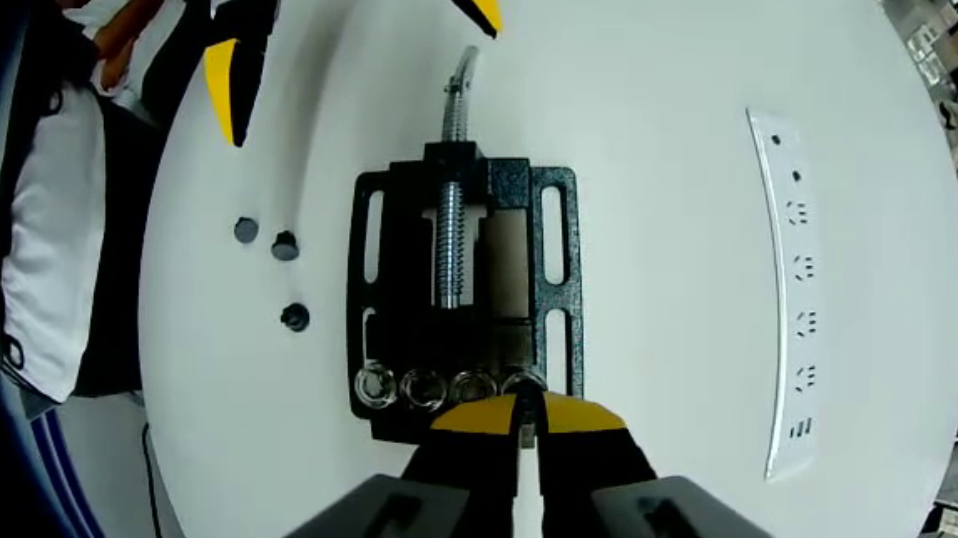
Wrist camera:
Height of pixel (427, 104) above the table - 0.0 centimeters
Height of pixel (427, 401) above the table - 5.1 centimeters
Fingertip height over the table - 6.6 centimeters
